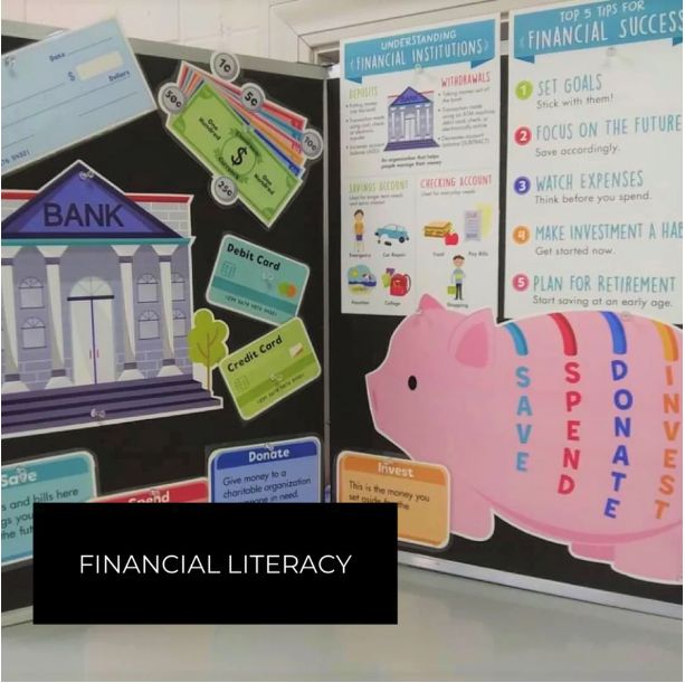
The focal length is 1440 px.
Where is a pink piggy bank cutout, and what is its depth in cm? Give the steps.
Location: (545, 427)
Edges: (389, 347), (679, 496)
Span in pixels = √((679 - 389)² + (496 - 347)²) = 326 px
Physical span ≈ 44.6 cm
Distance from the camera = focal length × physical span / span in pixels = 1440 × 44.6 / 326 = 197.0 cm
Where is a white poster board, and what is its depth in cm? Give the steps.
Location: (419, 168)
Edges: (412, 311), (430, 27)
Span in pixels = √((430 - 412)² + (311 - 27)²) = 285 px
Physical span ≈ 40.4 cm
Distance from the camera = focal length × physical span / span in pixels = 1440 × 40.4 / 285 = 204.1 cm
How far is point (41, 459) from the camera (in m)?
1.902
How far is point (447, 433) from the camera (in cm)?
205.7
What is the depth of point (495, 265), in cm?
199.6
